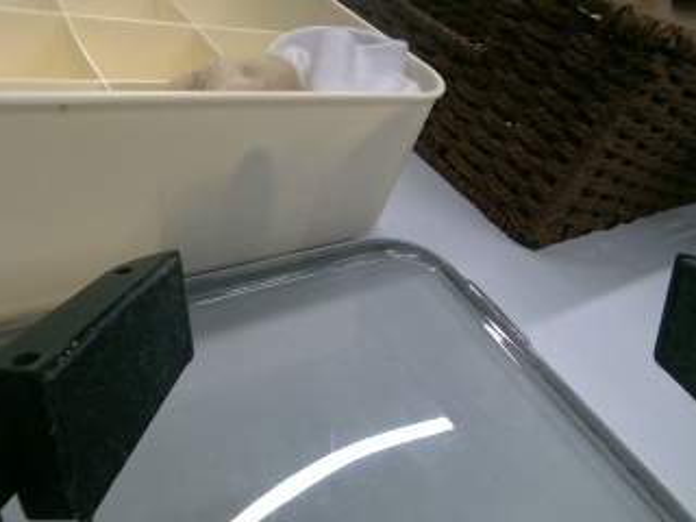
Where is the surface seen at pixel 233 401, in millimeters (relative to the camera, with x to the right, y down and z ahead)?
(-36, 44, 151)

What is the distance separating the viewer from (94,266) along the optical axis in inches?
6.01

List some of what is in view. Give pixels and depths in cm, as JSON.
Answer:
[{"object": "tan sock", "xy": [233, 72], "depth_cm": 17.3}, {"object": "white sock", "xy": [349, 57], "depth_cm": 19.0}, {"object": "cream divided box", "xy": [131, 172], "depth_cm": 13.6}]

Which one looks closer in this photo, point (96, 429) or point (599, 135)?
point (96, 429)

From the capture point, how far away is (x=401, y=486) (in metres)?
0.14

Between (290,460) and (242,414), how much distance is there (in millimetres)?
21

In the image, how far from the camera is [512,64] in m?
0.24

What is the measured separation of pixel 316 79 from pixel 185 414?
0.420 feet

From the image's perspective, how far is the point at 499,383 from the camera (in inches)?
7.09

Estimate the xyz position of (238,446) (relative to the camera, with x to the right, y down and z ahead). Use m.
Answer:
(-0.032, 0.055, 0.140)

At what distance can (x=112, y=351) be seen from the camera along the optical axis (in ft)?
0.23

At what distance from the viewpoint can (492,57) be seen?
250mm

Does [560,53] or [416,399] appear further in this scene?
[560,53]

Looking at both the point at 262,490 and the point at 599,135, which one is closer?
the point at 262,490

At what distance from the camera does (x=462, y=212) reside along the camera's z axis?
0.27 metres

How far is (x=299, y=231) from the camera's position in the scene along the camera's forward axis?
7.73 inches

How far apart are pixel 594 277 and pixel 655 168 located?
9.1cm

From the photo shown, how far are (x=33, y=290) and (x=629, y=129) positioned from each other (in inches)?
9.96
